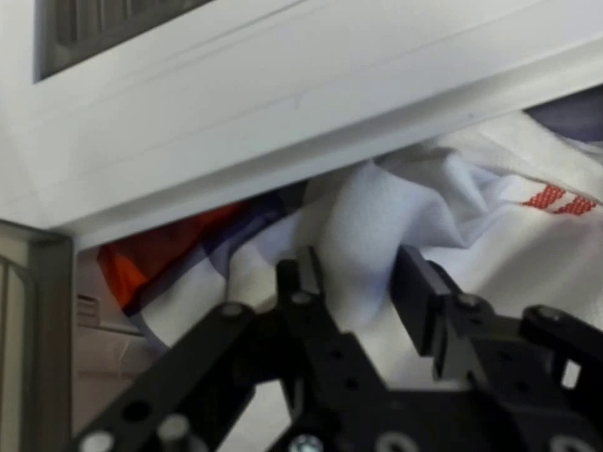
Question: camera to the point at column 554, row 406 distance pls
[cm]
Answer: I'd say 8.5cm.

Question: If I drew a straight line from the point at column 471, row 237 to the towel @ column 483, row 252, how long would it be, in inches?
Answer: Roughly 0.4in in a straight line.

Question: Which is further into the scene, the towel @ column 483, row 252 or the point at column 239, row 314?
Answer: The towel @ column 483, row 252 is deeper.

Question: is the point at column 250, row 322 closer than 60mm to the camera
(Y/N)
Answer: N

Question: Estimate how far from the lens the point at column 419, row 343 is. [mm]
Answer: I'd say 147mm.

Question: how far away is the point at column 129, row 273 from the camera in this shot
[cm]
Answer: The depth is 22.3cm.

